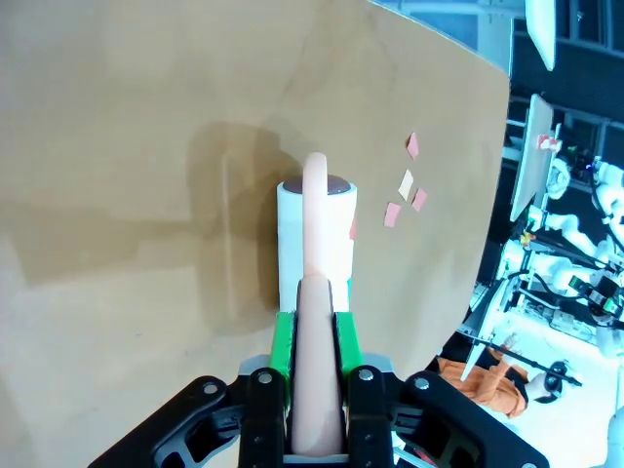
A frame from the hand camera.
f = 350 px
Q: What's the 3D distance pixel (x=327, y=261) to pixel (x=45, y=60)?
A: 152 mm.
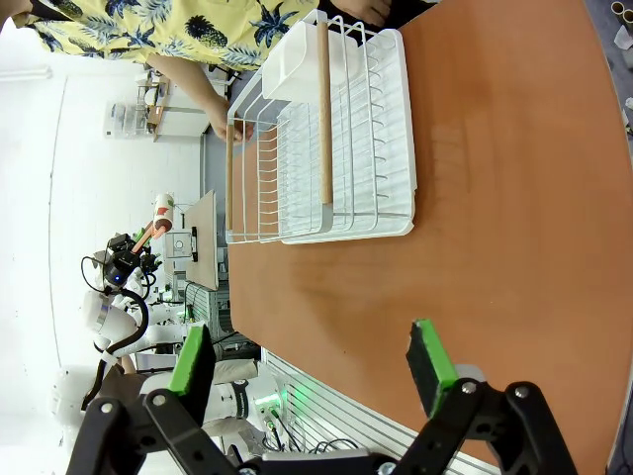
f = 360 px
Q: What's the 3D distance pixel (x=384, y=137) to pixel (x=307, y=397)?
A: 714 mm.
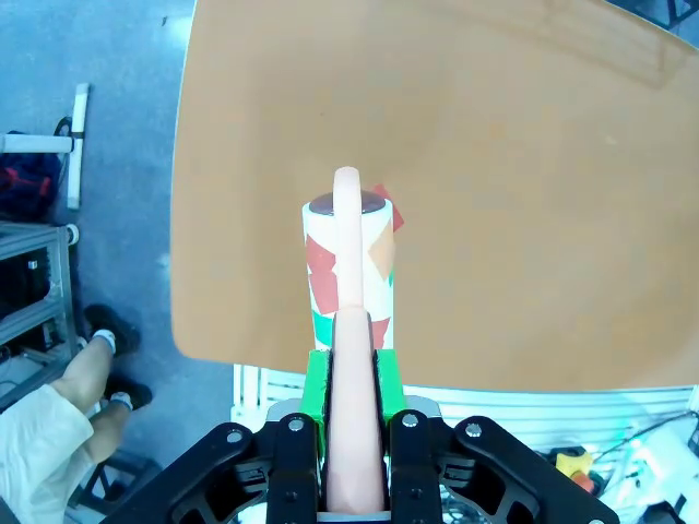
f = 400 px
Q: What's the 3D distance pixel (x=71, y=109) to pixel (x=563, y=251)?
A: 1794 mm.
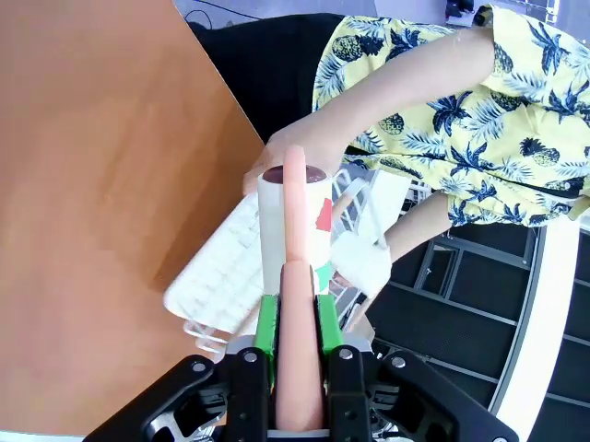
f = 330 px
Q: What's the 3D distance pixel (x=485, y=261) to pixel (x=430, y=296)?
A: 1037 mm.
